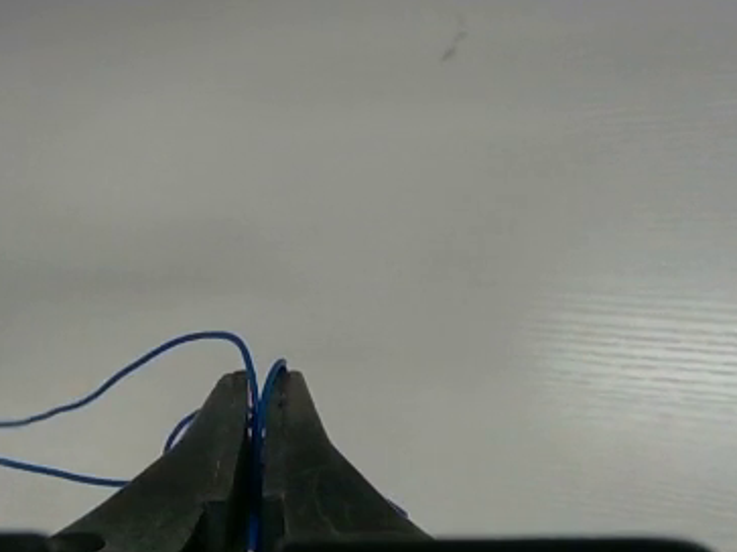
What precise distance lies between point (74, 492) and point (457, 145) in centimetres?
26.6

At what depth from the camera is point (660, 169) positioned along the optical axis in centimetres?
37.3

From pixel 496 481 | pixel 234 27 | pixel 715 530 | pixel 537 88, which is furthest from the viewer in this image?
pixel 234 27

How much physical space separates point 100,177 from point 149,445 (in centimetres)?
16.6

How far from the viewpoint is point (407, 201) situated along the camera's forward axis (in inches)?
15.91

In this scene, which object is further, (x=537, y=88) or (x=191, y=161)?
(x=191, y=161)

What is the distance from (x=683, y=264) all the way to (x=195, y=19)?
310 mm

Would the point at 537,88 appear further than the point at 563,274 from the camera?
Yes

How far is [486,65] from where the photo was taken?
416 millimetres

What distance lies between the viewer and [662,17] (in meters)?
0.40

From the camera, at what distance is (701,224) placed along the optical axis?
36.1cm

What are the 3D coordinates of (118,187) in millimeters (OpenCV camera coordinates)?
(-146, -52, 459)

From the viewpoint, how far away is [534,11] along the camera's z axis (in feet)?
1.37

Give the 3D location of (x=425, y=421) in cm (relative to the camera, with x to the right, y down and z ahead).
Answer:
(2.5, 6.6, 36.6)

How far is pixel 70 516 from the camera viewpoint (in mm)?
401

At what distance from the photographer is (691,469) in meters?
0.33

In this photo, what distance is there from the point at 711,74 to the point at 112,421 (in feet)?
1.11

